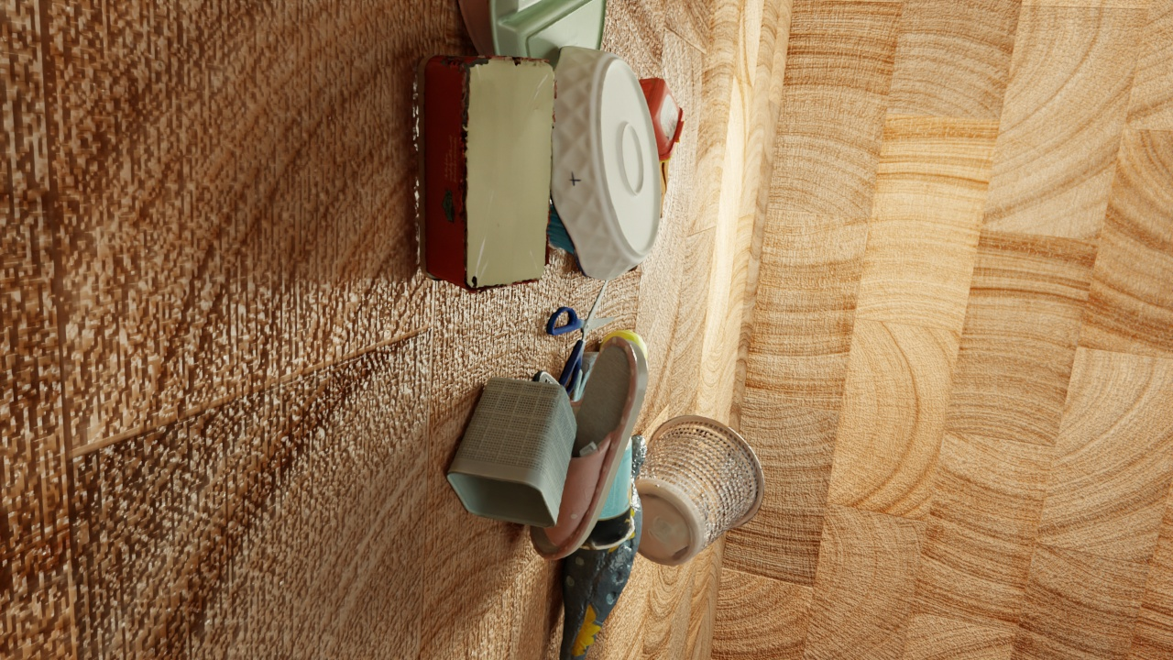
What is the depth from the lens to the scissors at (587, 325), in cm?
100.1
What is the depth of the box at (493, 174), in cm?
62.4
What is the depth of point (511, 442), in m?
0.739
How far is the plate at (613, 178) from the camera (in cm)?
73.5
